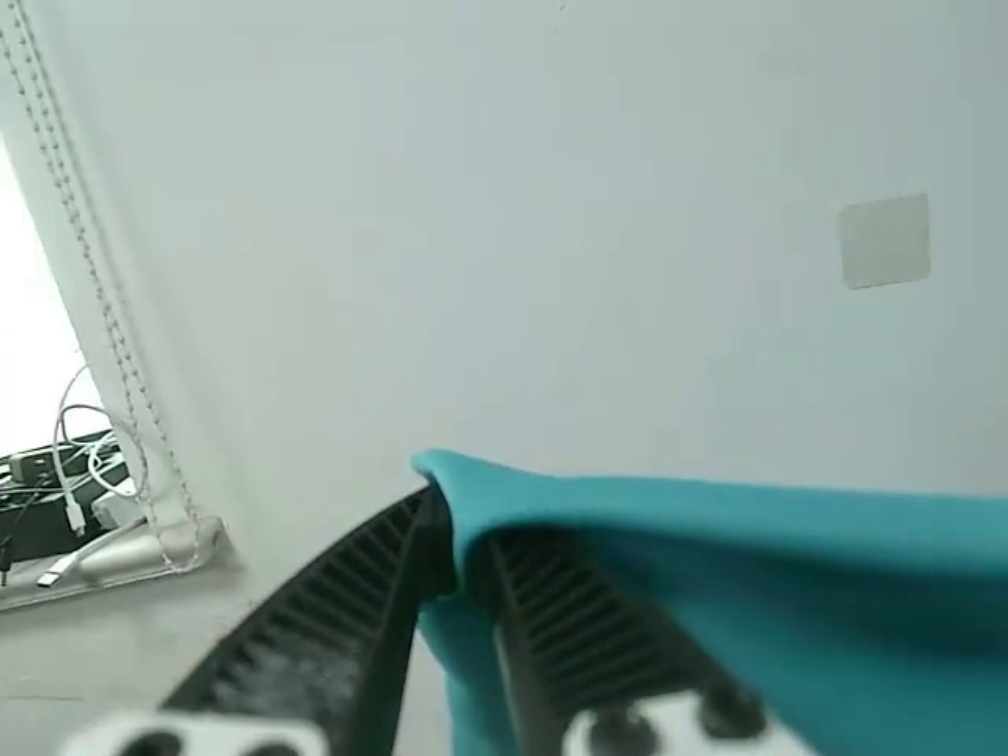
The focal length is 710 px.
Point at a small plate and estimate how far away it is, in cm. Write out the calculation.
Location: (882, 238)
Opposite edges: (842, 247), (928, 236)
Span in pixels = sqrt((928 - 842)**2 + (247 - 236)**2) = 87 px
Real span ~ 6.2 cm
Distance = focal length * real span / span in pixels = 710 * 6.2 / 87 = 50.6 cm
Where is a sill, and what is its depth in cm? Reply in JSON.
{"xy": [133, 559], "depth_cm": 60.9}
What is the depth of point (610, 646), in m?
0.090
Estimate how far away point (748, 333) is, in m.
0.548
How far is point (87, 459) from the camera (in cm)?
66.0
